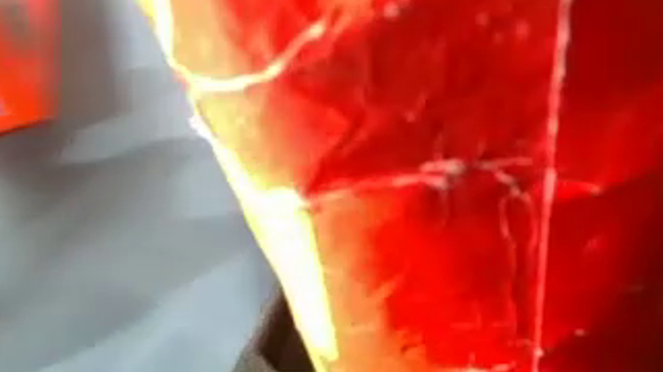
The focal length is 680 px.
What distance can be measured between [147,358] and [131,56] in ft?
0.594

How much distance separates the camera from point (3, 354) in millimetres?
254

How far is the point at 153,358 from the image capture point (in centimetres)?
24.3

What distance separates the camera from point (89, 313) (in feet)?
0.854

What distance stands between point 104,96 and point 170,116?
40 millimetres

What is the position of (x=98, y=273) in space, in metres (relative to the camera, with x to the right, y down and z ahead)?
(-0.088, 0.034, 0.273)

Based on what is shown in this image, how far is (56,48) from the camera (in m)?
0.379

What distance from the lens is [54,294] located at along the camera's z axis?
10.58 inches

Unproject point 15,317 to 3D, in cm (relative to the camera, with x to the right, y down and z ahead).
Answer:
(-11.3, 4.8, 26.4)

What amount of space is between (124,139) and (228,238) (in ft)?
0.276

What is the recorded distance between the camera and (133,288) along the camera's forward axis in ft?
0.871

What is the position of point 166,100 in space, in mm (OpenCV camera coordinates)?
(-78, -41, 340)

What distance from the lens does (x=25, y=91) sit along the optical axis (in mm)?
312

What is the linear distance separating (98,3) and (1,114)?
116 mm

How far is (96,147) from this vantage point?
1.058ft

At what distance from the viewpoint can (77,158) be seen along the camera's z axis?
0.320m
